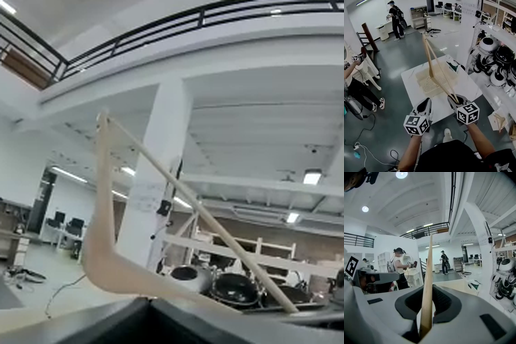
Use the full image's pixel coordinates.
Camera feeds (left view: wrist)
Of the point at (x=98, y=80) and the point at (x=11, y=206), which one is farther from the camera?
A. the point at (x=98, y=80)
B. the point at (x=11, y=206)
B.
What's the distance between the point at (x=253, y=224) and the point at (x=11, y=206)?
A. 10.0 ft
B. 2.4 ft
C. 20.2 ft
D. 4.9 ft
C.
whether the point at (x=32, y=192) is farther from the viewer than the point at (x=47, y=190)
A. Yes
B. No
B.
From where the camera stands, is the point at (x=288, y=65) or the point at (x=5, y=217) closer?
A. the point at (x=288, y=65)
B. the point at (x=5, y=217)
A.
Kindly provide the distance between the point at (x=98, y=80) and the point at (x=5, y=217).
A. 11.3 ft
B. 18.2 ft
A.
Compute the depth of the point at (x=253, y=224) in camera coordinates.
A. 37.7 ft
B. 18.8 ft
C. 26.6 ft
B.
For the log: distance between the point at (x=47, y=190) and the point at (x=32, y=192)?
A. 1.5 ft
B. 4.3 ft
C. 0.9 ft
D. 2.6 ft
B.
